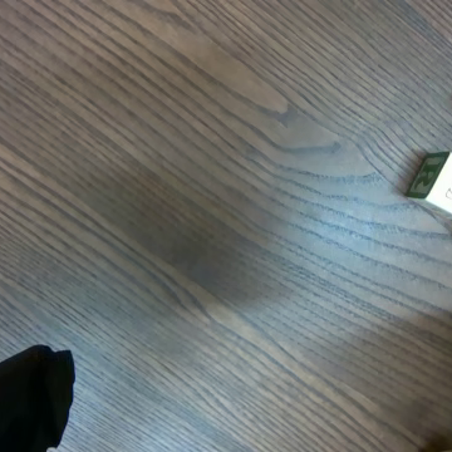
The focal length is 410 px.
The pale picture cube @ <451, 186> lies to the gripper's right.
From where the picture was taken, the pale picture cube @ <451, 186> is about 0.225 m away.
